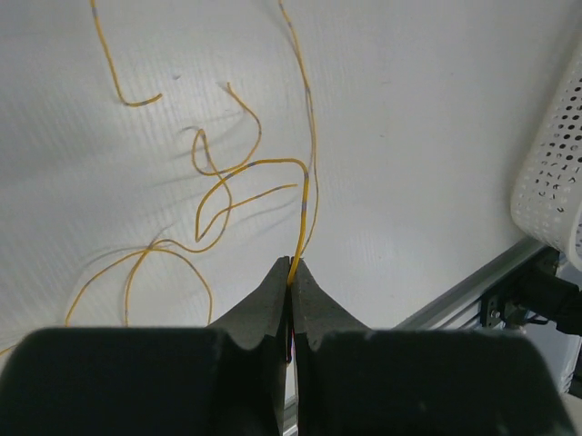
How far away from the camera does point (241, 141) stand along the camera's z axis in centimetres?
23.9

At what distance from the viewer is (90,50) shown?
18.0 cm

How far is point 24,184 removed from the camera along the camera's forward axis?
0.601ft

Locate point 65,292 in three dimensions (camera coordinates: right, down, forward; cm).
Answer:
(-13.6, 4.1, 21.0)

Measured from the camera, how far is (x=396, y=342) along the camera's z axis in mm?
33

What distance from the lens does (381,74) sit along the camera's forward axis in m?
0.284

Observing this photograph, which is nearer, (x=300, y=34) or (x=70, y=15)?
(x=70, y=15)

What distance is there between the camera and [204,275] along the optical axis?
25.6 centimetres

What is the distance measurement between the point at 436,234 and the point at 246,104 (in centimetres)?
26.2

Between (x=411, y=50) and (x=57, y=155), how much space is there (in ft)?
0.882

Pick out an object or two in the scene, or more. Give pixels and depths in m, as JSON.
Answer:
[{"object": "basket wall", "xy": [555, 182], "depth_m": 0.399}]

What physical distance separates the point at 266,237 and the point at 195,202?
0.209 ft

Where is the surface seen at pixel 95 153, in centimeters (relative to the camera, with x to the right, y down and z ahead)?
(-11.0, -3.9, 19.6)

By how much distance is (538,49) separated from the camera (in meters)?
0.387

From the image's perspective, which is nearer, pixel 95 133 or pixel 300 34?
pixel 95 133

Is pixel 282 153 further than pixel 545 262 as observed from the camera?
No

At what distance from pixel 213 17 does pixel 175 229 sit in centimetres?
13.1

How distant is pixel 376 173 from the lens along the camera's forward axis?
315 mm
